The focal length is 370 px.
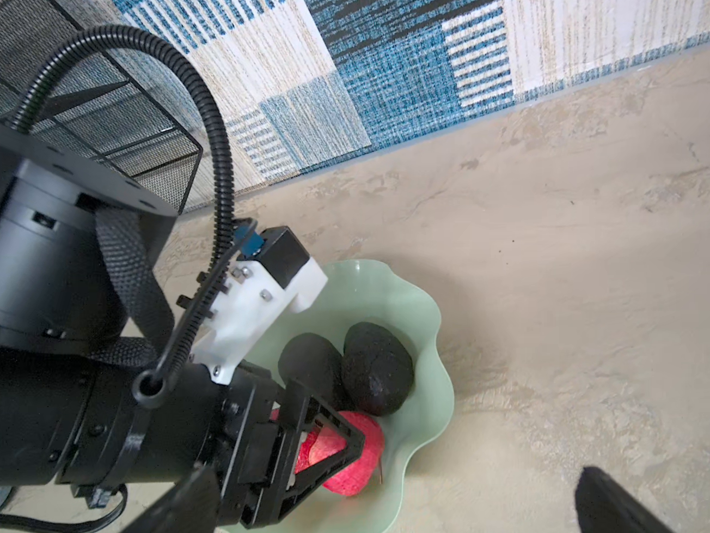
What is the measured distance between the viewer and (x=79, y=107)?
23.62 inches

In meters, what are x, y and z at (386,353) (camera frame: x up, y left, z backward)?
(-0.065, -0.027, -0.287)

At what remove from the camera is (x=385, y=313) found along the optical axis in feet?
1.13

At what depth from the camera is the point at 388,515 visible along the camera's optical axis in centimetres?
22.5

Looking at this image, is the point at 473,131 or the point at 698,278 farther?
the point at 473,131

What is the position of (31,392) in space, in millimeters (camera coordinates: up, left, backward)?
(-45, 122, -153)

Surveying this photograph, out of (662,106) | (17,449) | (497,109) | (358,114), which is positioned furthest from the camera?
(358,114)

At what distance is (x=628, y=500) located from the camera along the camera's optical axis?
7.1 centimetres

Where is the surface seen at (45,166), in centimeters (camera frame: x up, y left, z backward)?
(3.1, 10.1, -13.6)

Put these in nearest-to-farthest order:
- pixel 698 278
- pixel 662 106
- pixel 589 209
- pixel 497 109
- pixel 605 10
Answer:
pixel 698 278, pixel 589 209, pixel 662 106, pixel 605 10, pixel 497 109

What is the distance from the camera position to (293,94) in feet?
1.75

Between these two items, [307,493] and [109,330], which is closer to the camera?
[109,330]

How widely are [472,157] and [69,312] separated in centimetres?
41.2

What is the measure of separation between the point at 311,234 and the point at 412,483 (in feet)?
1.05

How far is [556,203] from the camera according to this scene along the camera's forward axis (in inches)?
13.92

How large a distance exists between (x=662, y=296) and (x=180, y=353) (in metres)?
0.33

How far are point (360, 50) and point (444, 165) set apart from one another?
0.561ft

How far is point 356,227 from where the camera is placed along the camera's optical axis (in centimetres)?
47.2

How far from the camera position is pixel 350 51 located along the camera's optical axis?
1.570 feet

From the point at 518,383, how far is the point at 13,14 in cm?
69.6

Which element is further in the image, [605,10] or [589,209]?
[605,10]

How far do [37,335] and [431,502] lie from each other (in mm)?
254

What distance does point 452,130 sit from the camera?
491mm
